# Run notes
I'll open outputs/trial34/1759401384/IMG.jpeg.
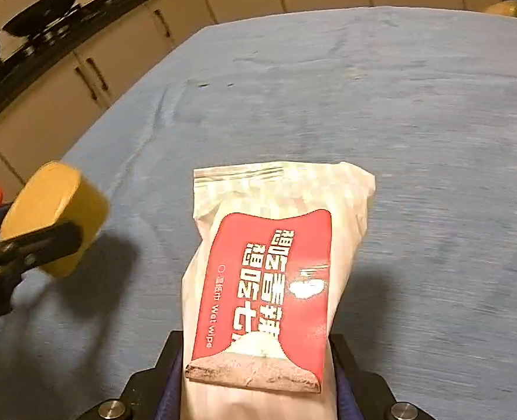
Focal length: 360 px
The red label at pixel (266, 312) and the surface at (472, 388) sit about 10.7 centimetres from each other.
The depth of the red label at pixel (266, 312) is 10.0 centimetres.
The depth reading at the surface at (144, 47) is 119.8 centimetres.
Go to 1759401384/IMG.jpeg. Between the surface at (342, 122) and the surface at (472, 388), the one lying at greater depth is the surface at (342, 122).
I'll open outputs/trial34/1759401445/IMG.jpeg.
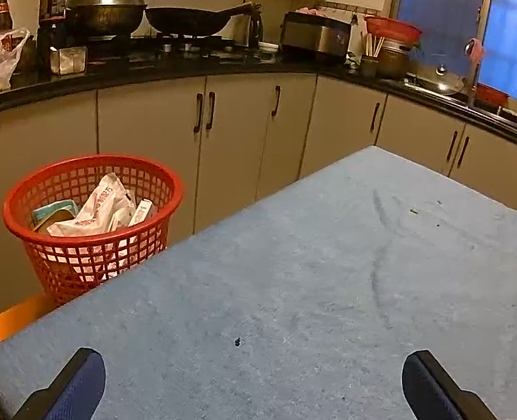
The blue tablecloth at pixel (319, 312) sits 26.4 centimetres from the camera.
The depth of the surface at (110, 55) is 98.7 centimetres.
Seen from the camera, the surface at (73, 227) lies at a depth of 34.1 centimetres.
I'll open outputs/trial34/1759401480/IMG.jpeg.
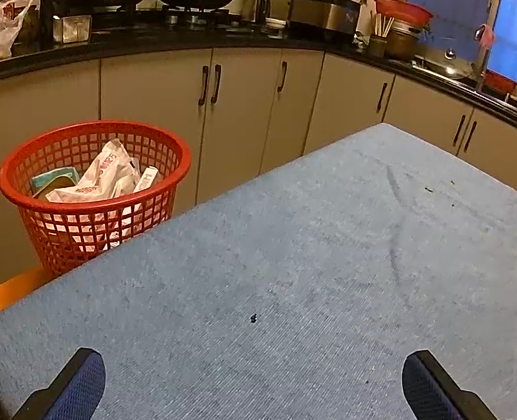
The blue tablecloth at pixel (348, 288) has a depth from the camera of 24.9 centimetres.
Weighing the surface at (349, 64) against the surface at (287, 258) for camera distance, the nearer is the surface at (287, 258).
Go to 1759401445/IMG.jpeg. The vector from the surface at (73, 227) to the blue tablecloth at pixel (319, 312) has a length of 25.9 centimetres.
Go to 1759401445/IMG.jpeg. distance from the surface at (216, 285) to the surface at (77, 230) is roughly 17.7 centimetres
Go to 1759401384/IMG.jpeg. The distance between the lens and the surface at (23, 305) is 24.4 centimetres.
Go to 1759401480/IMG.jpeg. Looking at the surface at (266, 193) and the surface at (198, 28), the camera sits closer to the surface at (266, 193).
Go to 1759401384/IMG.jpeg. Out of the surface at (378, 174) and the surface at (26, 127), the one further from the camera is the surface at (26, 127).
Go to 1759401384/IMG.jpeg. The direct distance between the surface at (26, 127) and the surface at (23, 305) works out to 81.5 centimetres.
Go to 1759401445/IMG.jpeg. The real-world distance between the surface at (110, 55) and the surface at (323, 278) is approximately 101.8 centimetres.
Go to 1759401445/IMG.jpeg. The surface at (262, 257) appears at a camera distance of 31.3 centimetres.
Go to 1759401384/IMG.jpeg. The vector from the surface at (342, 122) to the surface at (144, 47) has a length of 117.4 centimetres.
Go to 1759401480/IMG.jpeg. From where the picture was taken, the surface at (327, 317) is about 22.2 centimetres away.
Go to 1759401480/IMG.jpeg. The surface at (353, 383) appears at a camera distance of 18.0 centimetres.
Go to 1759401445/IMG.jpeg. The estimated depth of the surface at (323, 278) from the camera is 30.1 centimetres.
